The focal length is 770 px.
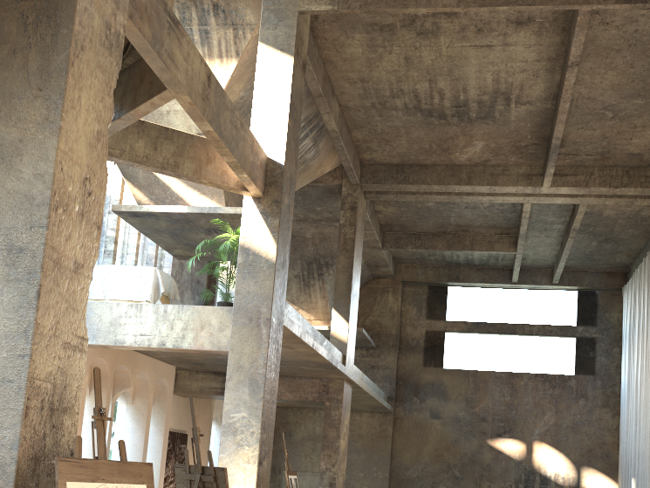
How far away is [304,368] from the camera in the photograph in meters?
17.3

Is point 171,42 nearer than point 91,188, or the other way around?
point 91,188

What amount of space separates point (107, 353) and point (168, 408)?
3.37 meters

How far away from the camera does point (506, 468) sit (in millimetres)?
25911

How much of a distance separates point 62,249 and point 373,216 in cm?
1842

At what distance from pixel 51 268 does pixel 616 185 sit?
16338 millimetres

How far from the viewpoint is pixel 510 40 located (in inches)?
561

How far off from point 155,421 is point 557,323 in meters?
41.8

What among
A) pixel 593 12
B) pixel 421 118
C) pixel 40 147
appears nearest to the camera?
pixel 40 147

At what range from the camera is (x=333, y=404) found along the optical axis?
18329 millimetres

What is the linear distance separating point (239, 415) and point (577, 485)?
59.6 ft

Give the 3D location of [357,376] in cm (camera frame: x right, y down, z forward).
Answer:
(87, 360, 2072)

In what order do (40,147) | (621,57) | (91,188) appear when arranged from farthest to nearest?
(621,57), (91,188), (40,147)

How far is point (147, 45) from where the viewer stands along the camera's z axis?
8326 mm

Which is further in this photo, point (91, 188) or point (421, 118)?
point (421, 118)

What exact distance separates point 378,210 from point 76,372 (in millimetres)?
18547

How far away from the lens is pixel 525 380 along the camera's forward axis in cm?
2672

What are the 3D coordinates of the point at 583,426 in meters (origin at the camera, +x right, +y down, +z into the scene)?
(9.06, 6.31, 25.83)

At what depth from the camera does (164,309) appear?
12429 mm

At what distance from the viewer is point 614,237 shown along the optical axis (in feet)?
77.2

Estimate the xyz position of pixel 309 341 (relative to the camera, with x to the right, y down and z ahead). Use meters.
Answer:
(-0.29, 1.79, 14.10)

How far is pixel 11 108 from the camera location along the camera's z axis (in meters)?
5.13

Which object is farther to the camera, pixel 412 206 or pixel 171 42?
pixel 412 206
